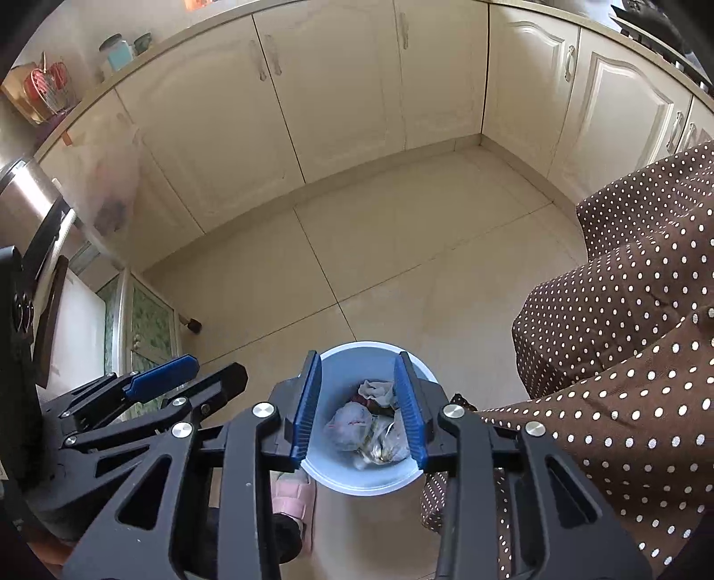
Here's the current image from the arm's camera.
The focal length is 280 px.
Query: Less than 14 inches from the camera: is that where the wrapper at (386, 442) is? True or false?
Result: false
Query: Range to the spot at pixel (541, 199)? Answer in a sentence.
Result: The image puts the spot at pixel (541, 199) at a depth of 35.2 inches.
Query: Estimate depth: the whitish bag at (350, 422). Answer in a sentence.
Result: In camera coordinates, the whitish bag at (350, 422) has a depth of 20.1 inches.
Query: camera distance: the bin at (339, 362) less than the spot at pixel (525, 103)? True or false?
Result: true
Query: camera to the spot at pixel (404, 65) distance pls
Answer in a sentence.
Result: The distance from the camera to the spot at pixel (404, 65) is 27.2 inches.
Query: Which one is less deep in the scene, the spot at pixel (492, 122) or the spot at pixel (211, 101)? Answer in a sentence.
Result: Of the spot at pixel (211, 101) and the spot at pixel (492, 122), the one nearer the lens is the spot at pixel (211, 101).
